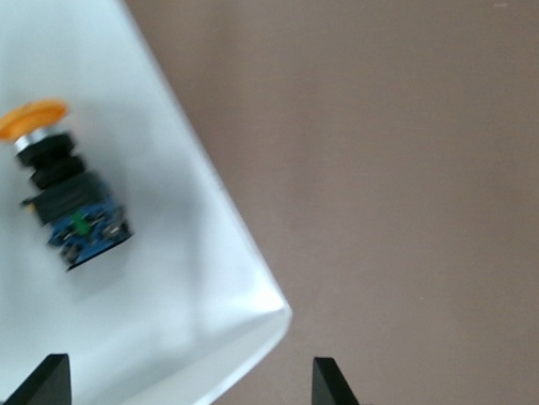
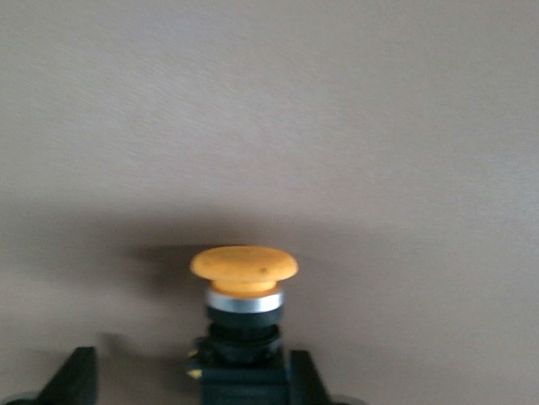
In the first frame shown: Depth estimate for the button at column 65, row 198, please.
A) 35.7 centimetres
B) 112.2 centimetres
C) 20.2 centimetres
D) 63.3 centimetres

C) 20.2 centimetres

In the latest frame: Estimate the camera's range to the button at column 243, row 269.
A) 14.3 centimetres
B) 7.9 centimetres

A) 14.3 centimetres

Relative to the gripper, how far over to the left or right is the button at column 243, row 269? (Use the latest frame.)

right 1.8 centimetres

